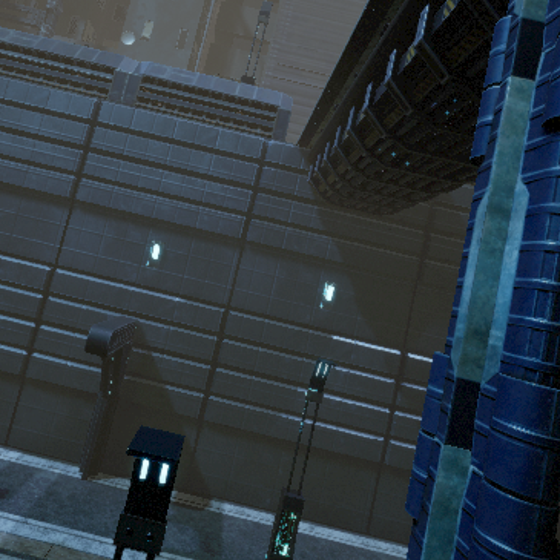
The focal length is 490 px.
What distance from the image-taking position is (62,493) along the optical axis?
1409 cm

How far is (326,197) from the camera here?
16135 mm

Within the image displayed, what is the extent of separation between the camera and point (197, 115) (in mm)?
16723

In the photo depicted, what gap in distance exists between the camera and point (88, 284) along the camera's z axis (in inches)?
625

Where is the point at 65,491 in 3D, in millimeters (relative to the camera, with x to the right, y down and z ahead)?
(-6192, 5959, 14216)

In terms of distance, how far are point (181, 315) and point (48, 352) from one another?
4508 mm

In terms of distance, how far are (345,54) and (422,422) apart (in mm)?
8302

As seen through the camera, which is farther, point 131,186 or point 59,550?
point 131,186

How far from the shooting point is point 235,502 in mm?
16749

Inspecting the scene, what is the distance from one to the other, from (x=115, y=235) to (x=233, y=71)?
61.9 ft

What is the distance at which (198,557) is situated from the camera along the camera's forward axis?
513 inches

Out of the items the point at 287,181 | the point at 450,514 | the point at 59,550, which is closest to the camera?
the point at 450,514

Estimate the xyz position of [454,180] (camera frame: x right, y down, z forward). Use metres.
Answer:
(3.72, -2.21, 10.85)

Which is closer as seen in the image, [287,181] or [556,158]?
[556,158]

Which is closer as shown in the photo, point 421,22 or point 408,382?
point 421,22

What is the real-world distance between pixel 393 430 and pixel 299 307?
4915mm

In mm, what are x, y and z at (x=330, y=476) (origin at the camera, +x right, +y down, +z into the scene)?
(1520, 6248, 16999)

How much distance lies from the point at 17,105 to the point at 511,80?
1655cm

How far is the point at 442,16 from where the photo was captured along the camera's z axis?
6268 millimetres

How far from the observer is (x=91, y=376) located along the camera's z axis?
15912 millimetres

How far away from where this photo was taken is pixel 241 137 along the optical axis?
53.9 ft

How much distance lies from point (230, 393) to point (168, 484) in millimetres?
12501

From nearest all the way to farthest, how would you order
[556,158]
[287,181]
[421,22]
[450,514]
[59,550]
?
[556,158] < [450,514] < [421,22] < [59,550] < [287,181]
